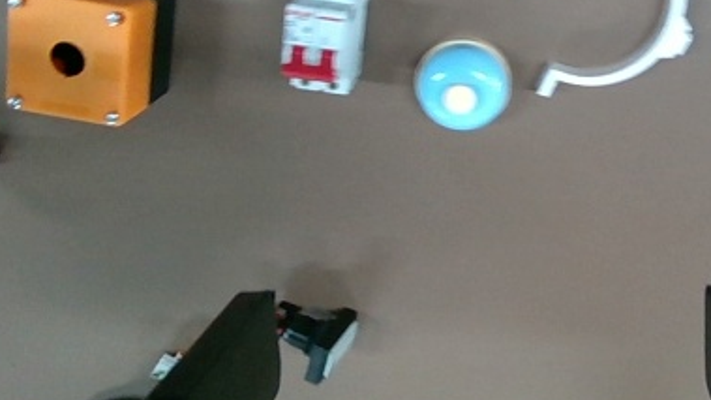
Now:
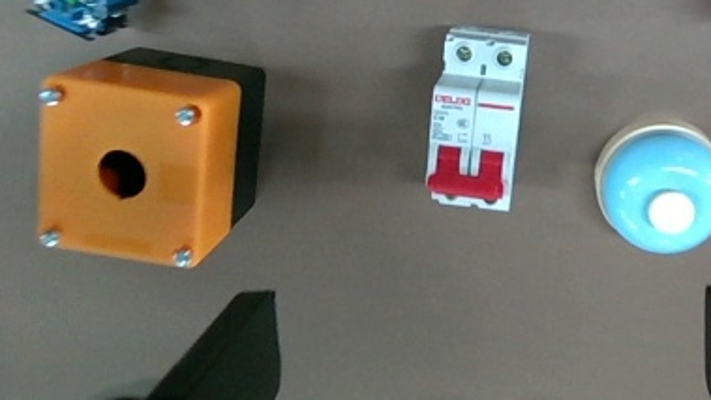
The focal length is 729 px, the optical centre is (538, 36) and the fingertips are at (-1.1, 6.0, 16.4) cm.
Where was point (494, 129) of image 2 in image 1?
[331, 35]
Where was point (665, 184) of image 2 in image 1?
[459, 81]
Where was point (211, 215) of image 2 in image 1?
[133, 90]
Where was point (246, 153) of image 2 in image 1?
[162, 49]
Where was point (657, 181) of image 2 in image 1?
[454, 78]
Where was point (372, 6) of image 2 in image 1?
out of view
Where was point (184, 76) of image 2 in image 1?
out of view
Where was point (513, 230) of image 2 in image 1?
[357, 113]
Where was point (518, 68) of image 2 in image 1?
out of view
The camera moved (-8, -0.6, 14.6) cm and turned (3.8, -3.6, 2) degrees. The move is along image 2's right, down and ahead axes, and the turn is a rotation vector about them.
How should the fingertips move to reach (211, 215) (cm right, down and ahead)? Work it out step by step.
In image 1: (133, 90)
Lens distortion: small
Corrected for the turn = (133, 90) rotated by (-3.8, 3.6, -2) degrees = (191, 149)
Parallax in y = 149 - 215 = -66 px
Pixels from centre = 149 - 36 = 113 px
Depth = (focal length * move down - pixels from centre * move ahead) / parallax = (729 * (-0.6) - 113 * 14.6) / (-66) = (-437.4 - 1649.8) / (-66) = -2087.2 / (-66) = 31.6 cm
Right of the camera ~ -14.4 cm
Down from the camera ~ 7.8 cm
From the fingertips = (right, down, depth) - fingertips = (-14.4, 7.8, 31.6) - (-1.1, 6.0, 16.4) = (-13.3, 1.8, 15.2) cm
Between the fingers? no
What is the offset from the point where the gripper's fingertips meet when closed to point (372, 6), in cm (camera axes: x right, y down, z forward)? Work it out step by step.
In image 1: out of view, so can't triangulate
Estimated depth ~ 35.6 cm
Right of the camera = (x - centre x) * depth / focal length = (372 - 538) * 35.6 / 729 = -8.1 cm
Down from the camera = (y - centre y) * depth / focal length = (6 - 36) * 35.6 / 729 = -1.5 cm
From the fingertips = (right, down, depth) - fingertips = (-8.1, -1.5, 35.6) - (-1.1, 6.0, 16.4) = (-7.0, -7.5, 19.2) cm
Between the fingers? no
